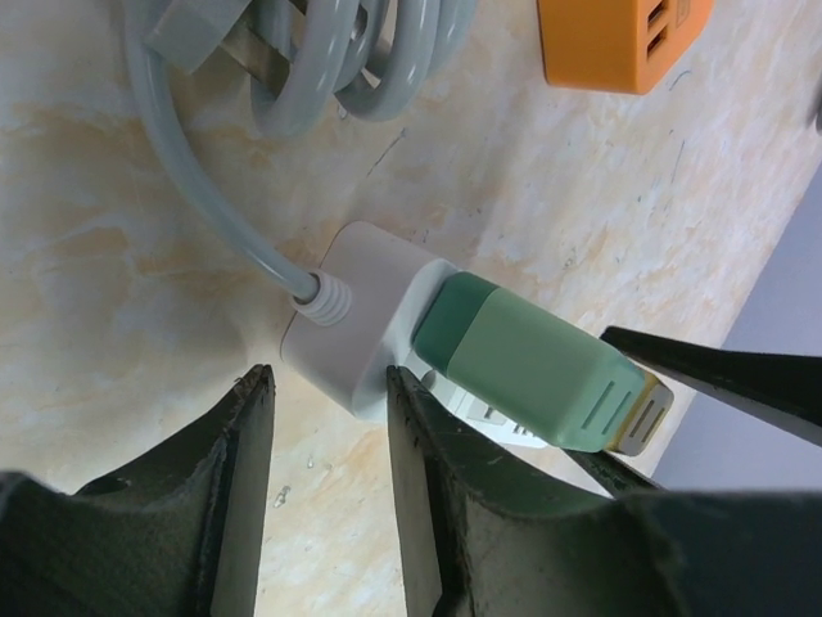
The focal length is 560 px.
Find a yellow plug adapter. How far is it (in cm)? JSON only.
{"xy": [614, 41], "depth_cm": 16.3}
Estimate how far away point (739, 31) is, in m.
0.281
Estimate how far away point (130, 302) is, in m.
0.125
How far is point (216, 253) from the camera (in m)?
0.134
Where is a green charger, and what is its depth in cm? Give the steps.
Position in the image: (550, 375)
Opposite edges: (430, 307), (623, 420)
Apparent size = sqrt((623 - 430)**2 + (420 - 307)**2) = 224 px
Actual size ~ 5.3 cm
Depth = focal length * actual size / apparent size = 560 * 5.3 / 224 = 13.2 cm
